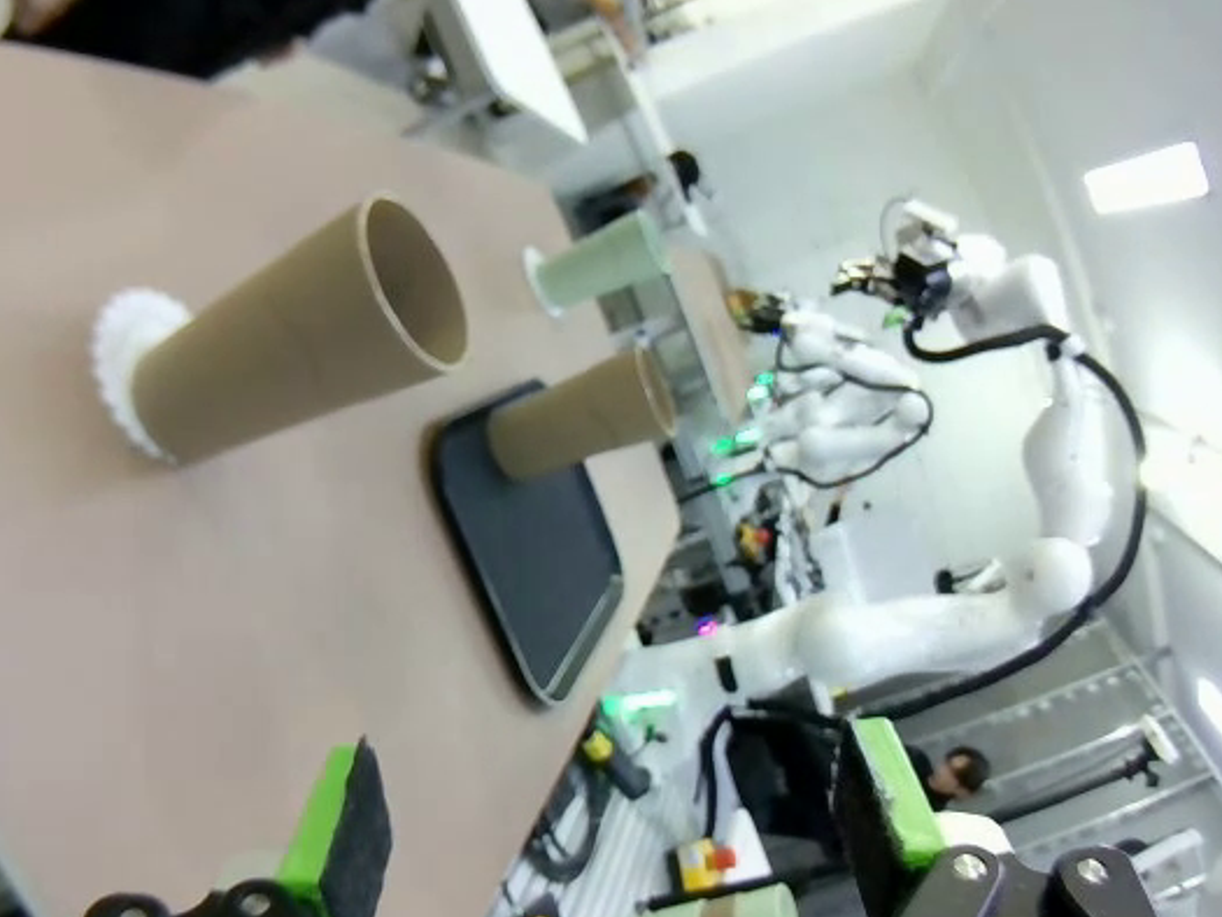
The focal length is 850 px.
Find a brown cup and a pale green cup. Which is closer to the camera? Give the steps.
Brown cup: pixel (354, 317), depth: about 33.5 cm
Pale green cup: pixel (624, 257), depth: about 101.7 cm
Compare the depths: 33.5 < 101.7
Closer to the camera: brown cup
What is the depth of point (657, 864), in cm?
116.3
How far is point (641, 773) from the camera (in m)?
1.10
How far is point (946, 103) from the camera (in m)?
4.75
